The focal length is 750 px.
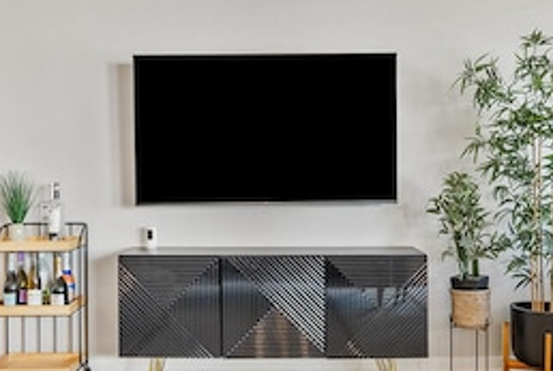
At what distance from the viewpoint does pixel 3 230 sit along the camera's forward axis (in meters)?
4.02

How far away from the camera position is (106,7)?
4141 millimetres

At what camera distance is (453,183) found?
13.0ft

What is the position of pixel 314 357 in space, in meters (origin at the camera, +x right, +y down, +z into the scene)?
(0.19, 0.86, 3.83)

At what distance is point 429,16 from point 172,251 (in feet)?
6.26

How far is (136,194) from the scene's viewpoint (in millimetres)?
4073

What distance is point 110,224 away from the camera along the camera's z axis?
164 inches

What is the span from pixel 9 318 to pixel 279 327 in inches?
60.8

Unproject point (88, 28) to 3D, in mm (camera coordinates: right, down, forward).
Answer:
(-1042, -869, 4143)

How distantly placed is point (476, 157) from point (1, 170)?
2618 mm

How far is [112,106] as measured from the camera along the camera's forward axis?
13.6 feet

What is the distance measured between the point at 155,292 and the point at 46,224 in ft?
2.58

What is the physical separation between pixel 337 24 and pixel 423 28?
476 mm

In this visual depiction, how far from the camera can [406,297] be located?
12.5ft

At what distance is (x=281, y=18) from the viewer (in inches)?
164

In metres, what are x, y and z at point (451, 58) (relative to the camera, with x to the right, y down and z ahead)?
(0.97, -0.70, 4.17)

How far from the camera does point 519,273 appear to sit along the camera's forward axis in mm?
4114

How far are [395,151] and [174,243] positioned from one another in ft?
4.31
